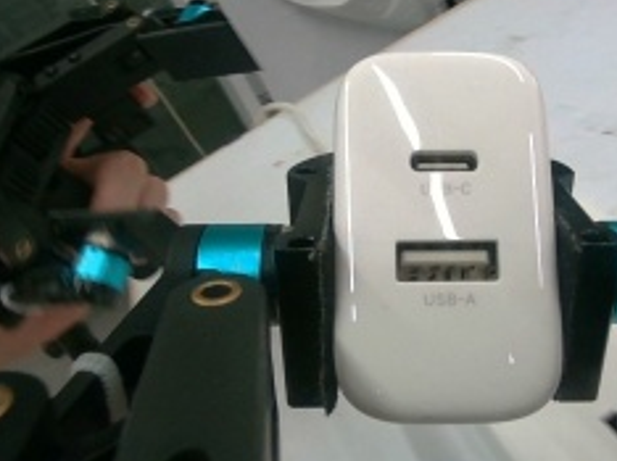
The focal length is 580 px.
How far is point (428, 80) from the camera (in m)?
0.099
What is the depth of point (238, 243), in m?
0.092
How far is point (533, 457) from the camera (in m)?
0.188
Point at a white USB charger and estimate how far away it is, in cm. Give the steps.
Pixel: (441, 243)
Edges: (448, 54), (448, 420)
Apparent size = 420 - 54 = 366 px
Actual size: about 6.1 cm
Distance = focal length * actual size / apparent size = 580 * 6.1 / 366 = 9.7 cm
